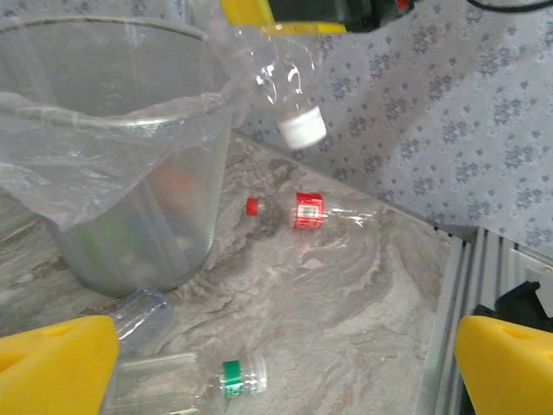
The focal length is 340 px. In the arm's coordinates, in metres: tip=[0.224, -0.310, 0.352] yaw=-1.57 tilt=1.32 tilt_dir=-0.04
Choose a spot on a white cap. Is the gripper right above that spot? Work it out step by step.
White cap: pixel (302, 130)
Where the gripper would land: below the image
Error right in the image ≈ 0.016 m
Error up in the image ≈ 0.163 m
Image right, in the arm's axes = (cos(yaw), sin(yaw)) = (cos(-1.57), sin(-1.57)) = (0.001, -1.000)
Image up, in the arm's axes = (-sin(yaw), cos(yaw)) = (1.000, 0.001)
Move = error right × image right + error up × image up = 0.016 × (0.001, -1.000) + 0.163 × (1.000, 0.001) = (0.163, -0.016) m
Target = tip + move = (0.224, -0.310) + (0.163, -0.016) = (0.387, -0.326) m
Length of the move = √(0.163² + (-0.016)²) = 0.164 m
Lined up (within 0.02 m)? 0.164 ≥ 0.02, so no
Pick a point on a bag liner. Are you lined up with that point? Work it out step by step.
Bag liner: pixel (52, 147)
Where the gripper would land: below the image
Error right in the image ≈ -0.171 m
Error up in the image ≈ 0.178 m
Image right, in the arm's axes = (cos(yaw), sin(yaw)) = (cos(-1.57), sin(-1.57)) = (0.001, -1.000)
Image up, in the arm's axes = (-sin(yaw), cos(yaw)) = (1.000, 0.001)
Move = error right × image right + error up × image up = -0.171 × (0.001, -1.000) + 0.178 × (1.000, 0.001) = (0.178, 0.171) m
Target = tip + move = (0.224, -0.310) + (0.178, 0.171) = (0.402, -0.139) m
Length of the move = √(0.178² + 0.171²) = 0.247 m
Lined up (within 0.02 m)? 0.247 ≥ 0.02, so no
